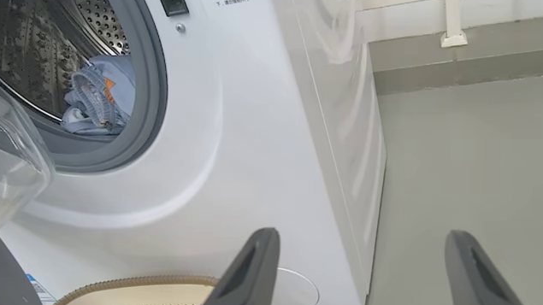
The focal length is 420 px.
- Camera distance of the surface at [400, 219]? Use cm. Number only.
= 68.2
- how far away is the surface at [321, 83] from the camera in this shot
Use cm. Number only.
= 43.7
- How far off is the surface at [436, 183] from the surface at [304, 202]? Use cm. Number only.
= 38.9
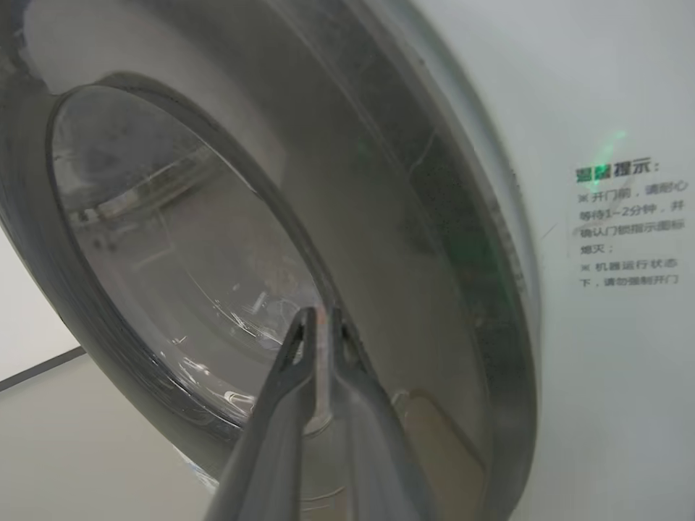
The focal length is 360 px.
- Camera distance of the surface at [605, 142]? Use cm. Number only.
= 9.9
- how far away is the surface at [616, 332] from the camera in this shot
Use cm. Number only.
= 11.9
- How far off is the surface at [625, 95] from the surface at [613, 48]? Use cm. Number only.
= 1.2
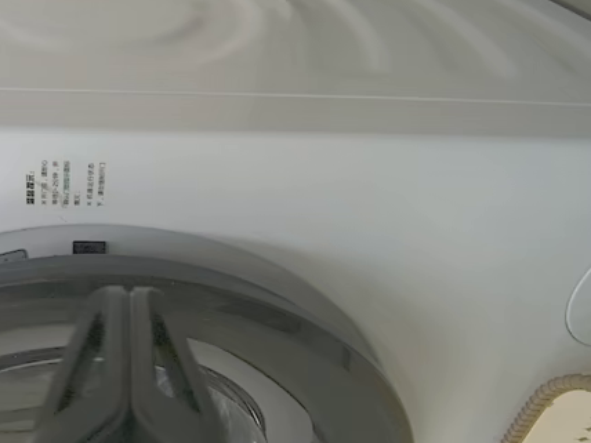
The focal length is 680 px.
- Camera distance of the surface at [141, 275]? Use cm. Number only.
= 35.4
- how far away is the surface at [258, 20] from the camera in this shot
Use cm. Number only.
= 51.3
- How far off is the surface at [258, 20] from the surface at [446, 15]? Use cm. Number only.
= 15.8
